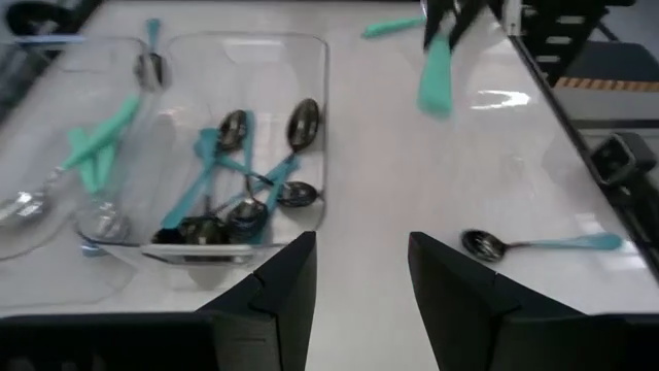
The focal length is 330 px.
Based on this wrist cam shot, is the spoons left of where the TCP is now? Nope
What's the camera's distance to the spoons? Maybe 322 millimetres.
